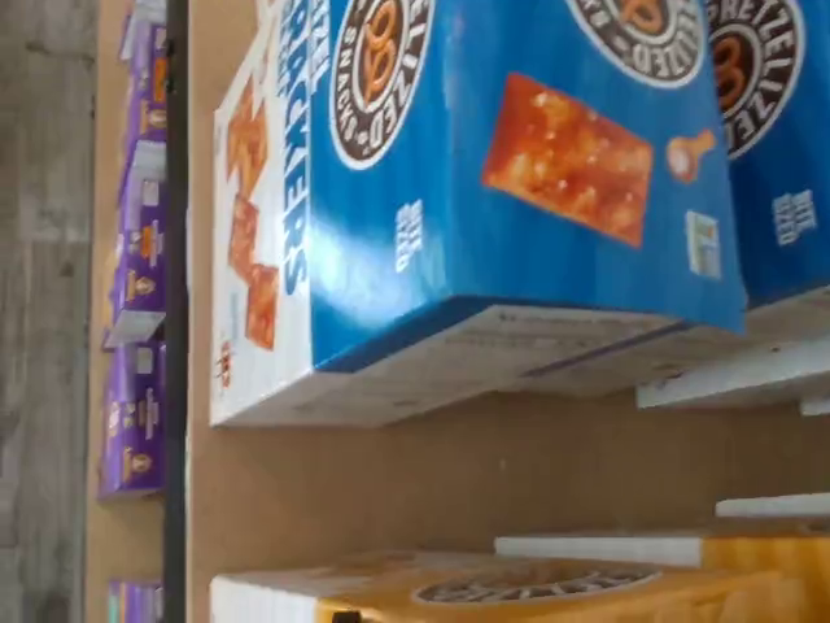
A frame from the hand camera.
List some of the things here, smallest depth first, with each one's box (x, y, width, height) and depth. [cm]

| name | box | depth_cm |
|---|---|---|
| blue cracker box | [213, 0, 530, 426] | 15.4 |
| yellow cracker box | [495, 519, 335, 104] | 21.5 |
| blue cracker box | [517, 0, 313, 395] | 22.6 |
| purple box | [99, 343, 67, 155] | 72.6 |
| purple box | [104, 171, 63, 178] | 76.3 |
| purple box | [119, 19, 50, 181] | 80.8 |

